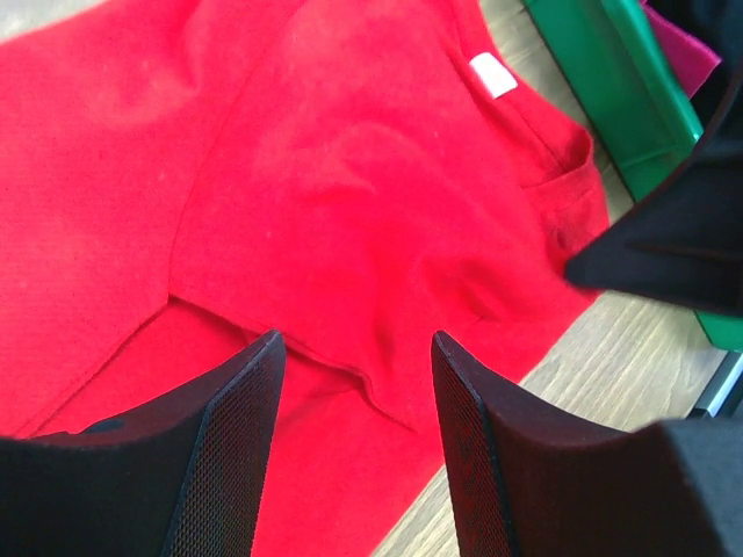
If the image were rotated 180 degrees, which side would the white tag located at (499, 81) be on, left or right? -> Left
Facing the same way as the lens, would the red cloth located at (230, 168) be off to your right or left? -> Left
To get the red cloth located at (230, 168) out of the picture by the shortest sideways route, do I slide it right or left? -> Left
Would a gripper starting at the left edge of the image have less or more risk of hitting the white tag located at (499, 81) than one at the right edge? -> Less
